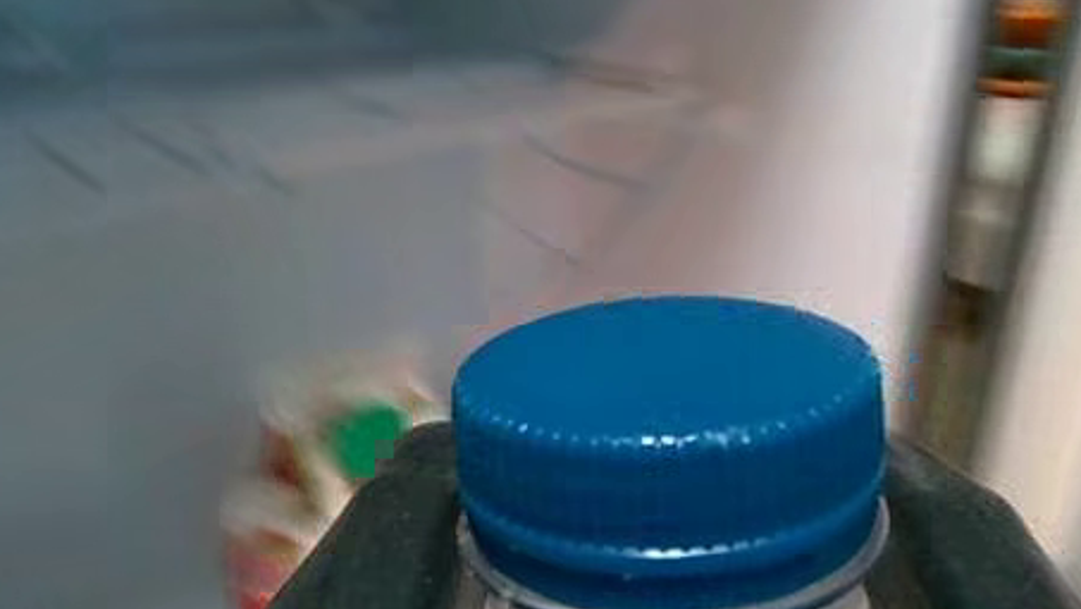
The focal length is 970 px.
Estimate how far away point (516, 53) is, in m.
0.458
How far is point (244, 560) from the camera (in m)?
0.335
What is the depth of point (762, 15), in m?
0.366
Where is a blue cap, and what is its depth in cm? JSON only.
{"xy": [666, 426], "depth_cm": 6.1}
